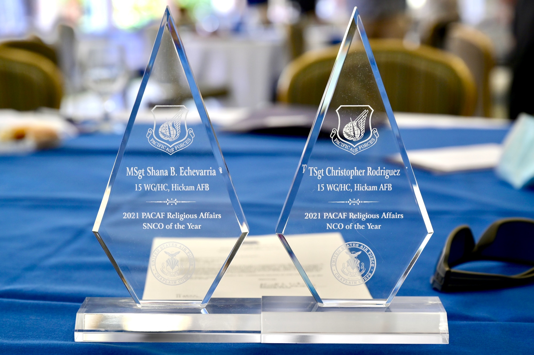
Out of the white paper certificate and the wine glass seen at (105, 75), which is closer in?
white paper certificate
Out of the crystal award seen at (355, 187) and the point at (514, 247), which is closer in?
crystal award seen at (355, 187)
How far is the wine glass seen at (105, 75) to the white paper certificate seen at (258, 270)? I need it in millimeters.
766
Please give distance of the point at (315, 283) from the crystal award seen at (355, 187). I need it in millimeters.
88
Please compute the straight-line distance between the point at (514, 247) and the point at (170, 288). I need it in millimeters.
350
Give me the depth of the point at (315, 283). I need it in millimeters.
546
